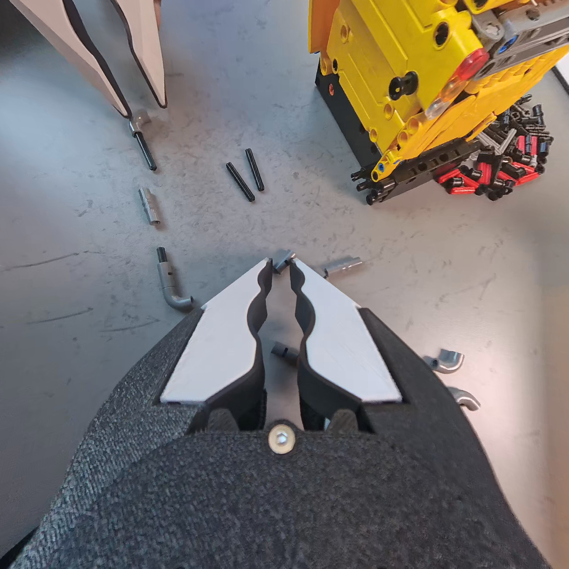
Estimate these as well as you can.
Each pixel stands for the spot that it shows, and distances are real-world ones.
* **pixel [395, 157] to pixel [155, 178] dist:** 0.153 m.
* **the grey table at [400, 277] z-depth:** 0.162 m.
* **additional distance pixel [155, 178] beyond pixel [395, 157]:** 0.032 m.
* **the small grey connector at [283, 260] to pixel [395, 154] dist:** 0.087 m.
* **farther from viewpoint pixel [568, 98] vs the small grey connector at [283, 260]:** Pixel [568, 98].
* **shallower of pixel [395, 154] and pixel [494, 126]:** Pixel [395, 154].
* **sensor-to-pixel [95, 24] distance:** 0.177 m.
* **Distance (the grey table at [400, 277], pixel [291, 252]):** 0.076 m.
